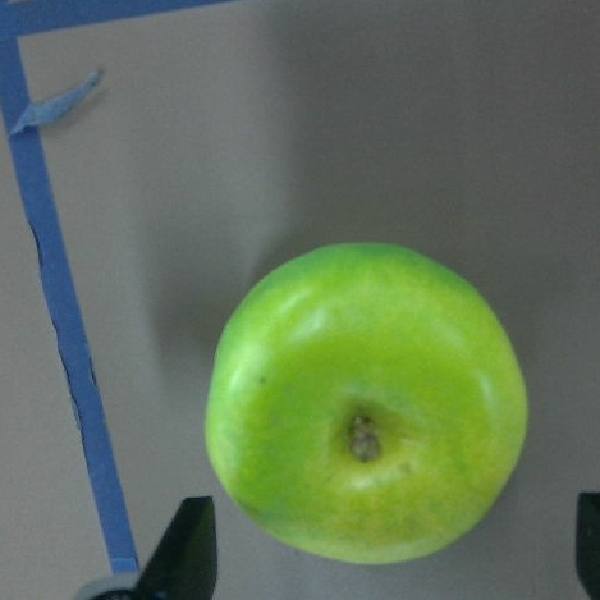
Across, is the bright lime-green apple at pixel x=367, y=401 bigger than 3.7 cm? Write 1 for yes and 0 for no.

1

